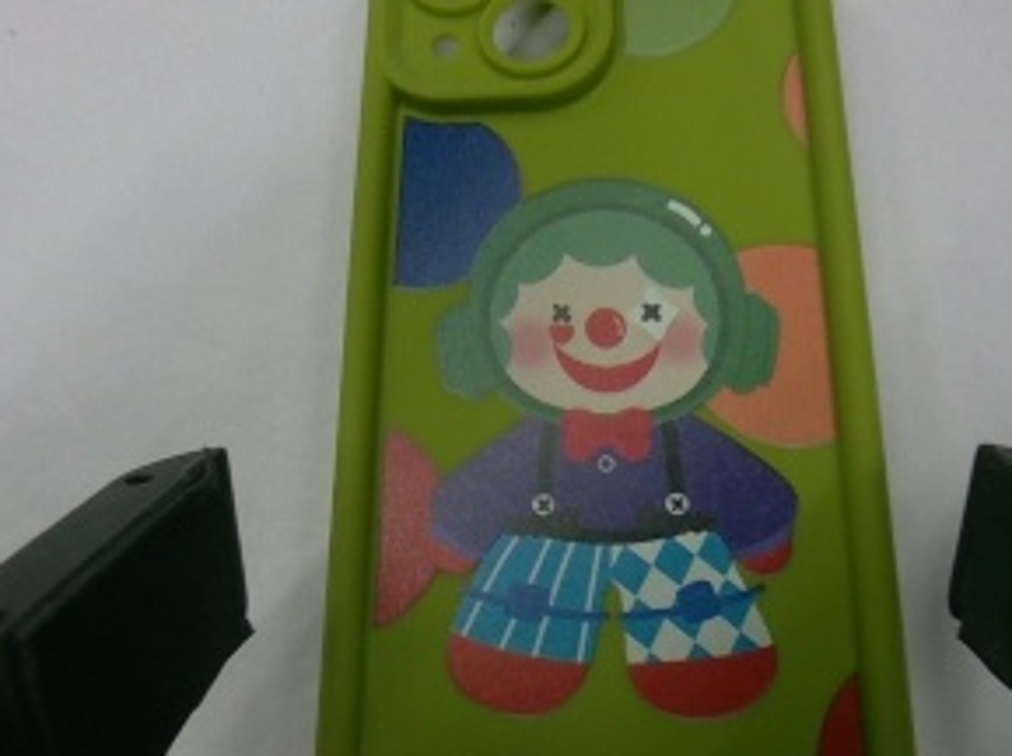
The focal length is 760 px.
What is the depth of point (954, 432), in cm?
11.4
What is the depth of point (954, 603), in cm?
10.2
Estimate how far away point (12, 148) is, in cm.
14.1
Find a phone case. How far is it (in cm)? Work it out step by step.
Pixel: (614, 670)
Edge pixels: (341, 418), (877, 418)
Apparent size = 877 − 341 = 536 px
Actual size ≈ 7.6 cm
Distance from the camera = focal length × actual size ÷ apparent size = 760 × 7.6 ÷ 536 = 10.8 cm
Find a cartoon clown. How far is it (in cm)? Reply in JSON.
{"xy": [614, 498], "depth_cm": 10.6}
